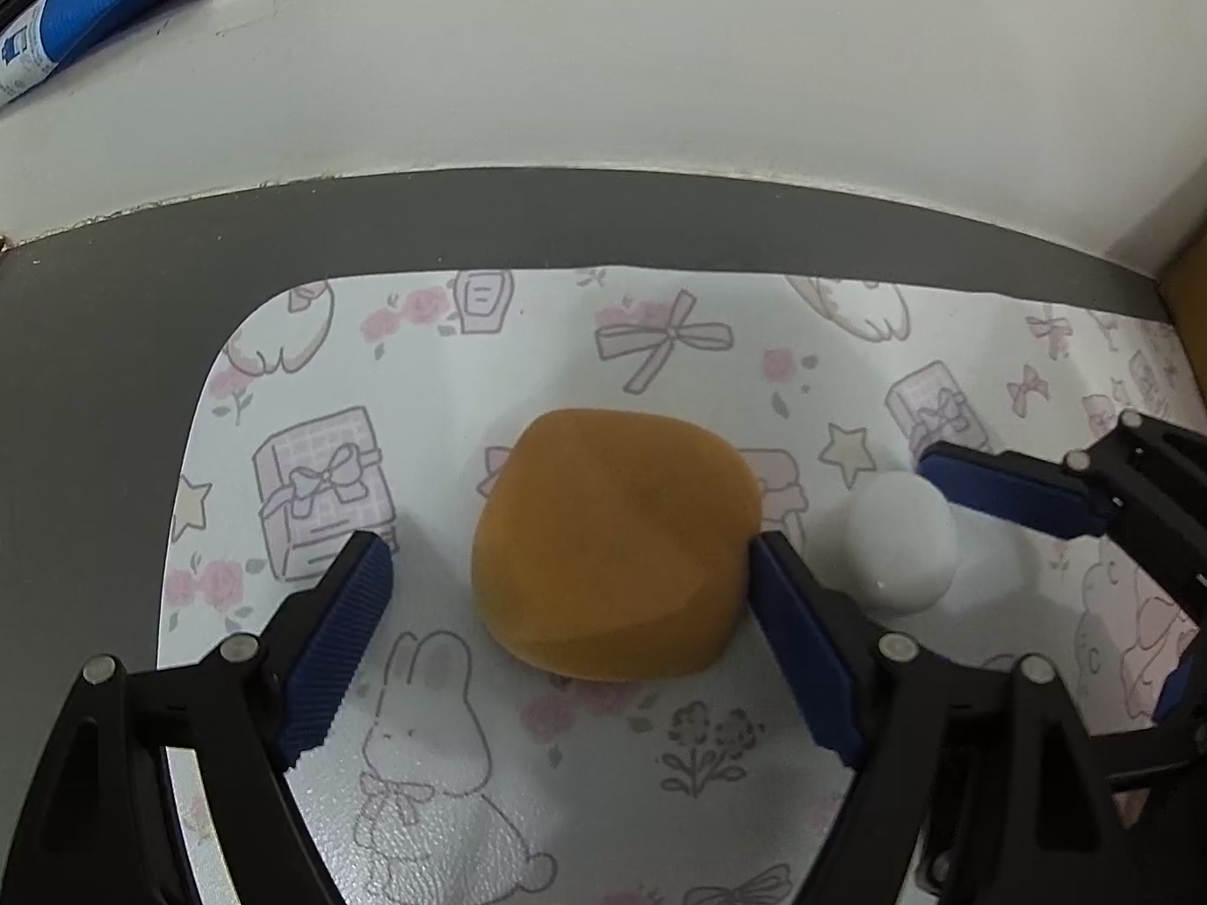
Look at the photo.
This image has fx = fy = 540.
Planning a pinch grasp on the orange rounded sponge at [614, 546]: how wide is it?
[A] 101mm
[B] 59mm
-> B
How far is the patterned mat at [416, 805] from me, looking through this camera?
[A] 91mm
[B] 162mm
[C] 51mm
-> A
